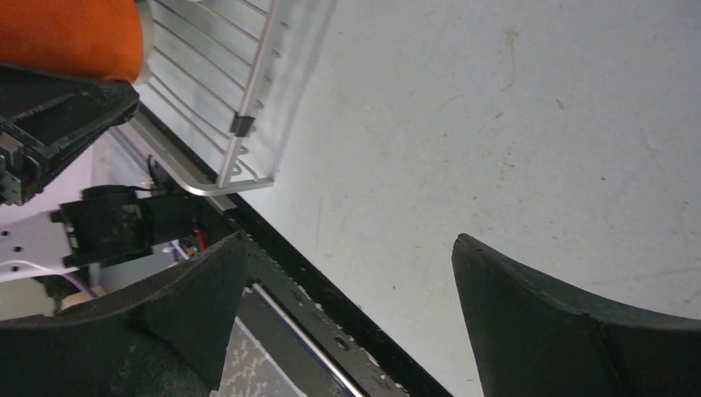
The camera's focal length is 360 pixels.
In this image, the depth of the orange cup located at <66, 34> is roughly 23 cm.
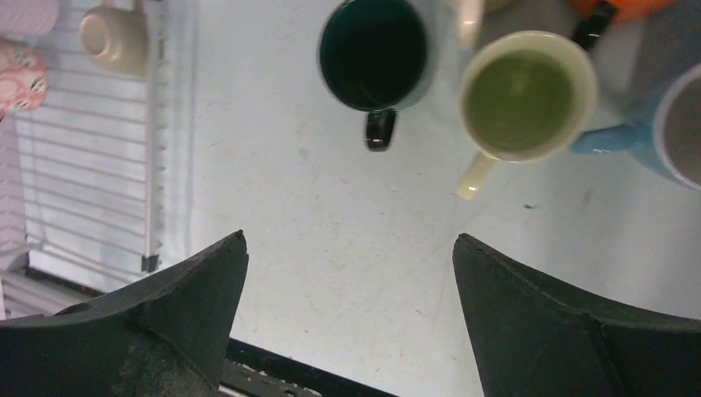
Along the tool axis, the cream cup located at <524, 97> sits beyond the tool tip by 19 cm.
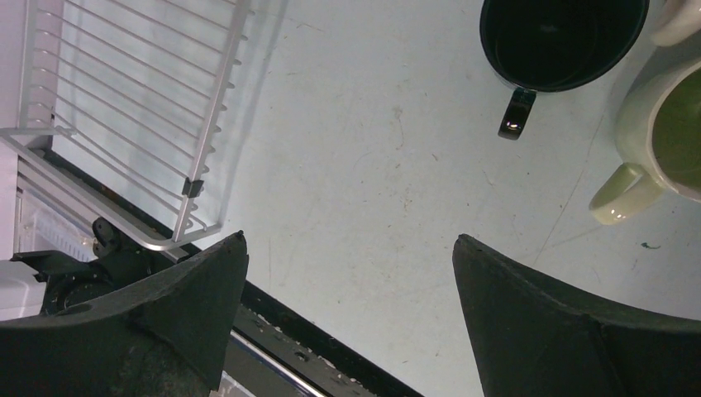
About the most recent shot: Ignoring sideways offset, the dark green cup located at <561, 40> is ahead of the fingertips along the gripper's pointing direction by 19 cm.
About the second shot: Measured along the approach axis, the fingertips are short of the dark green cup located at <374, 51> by 25 cm.
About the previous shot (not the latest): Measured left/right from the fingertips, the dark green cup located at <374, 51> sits 2 cm to the right.
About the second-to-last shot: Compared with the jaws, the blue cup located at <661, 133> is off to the right.
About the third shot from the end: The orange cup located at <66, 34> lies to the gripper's left.
